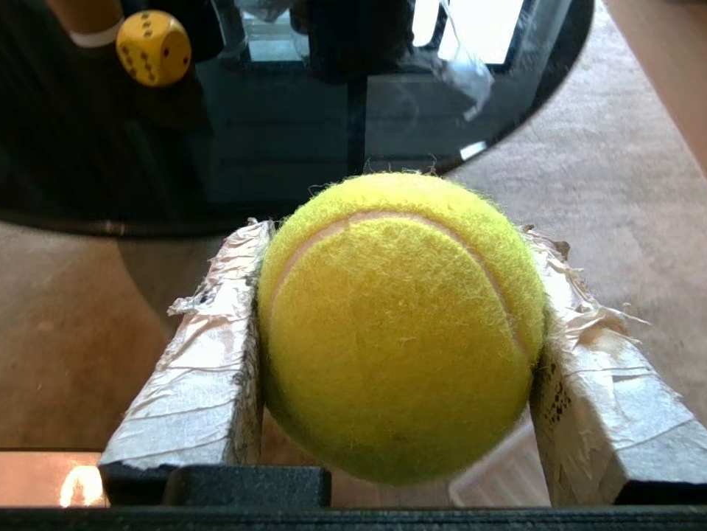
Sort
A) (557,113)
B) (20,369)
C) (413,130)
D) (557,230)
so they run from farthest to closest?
1. (557,113)
2. (557,230)
3. (20,369)
4. (413,130)

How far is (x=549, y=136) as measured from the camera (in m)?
1.028

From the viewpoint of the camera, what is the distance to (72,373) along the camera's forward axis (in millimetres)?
755

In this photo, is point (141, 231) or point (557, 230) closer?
point (141, 231)

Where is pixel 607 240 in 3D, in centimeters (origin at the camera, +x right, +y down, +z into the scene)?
(47.3, -4.7, 88.3)

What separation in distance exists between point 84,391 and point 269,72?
1.907 feet

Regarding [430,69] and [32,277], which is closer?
[430,69]

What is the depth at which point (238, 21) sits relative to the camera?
531mm

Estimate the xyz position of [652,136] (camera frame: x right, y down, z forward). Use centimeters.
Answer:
(65.5, -28.1, 103.5)

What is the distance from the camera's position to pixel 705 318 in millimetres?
796

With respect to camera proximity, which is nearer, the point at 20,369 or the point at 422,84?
the point at 422,84

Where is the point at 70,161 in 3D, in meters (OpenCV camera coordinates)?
(-0.249, -0.091, 0.413)

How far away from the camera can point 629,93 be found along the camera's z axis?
1113 mm

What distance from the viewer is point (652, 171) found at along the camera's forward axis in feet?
3.209

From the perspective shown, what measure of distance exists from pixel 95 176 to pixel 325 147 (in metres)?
0.199

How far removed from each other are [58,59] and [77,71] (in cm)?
3.2

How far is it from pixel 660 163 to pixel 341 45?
2.683 feet

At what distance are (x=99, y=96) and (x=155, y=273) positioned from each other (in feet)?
1.476

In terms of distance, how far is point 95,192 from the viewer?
39.4 centimetres

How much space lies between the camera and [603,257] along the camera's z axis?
0.862 metres

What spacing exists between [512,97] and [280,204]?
10.06 inches

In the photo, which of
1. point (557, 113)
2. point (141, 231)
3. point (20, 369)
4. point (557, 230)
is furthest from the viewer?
point (557, 113)

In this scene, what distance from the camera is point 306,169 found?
41.1 centimetres
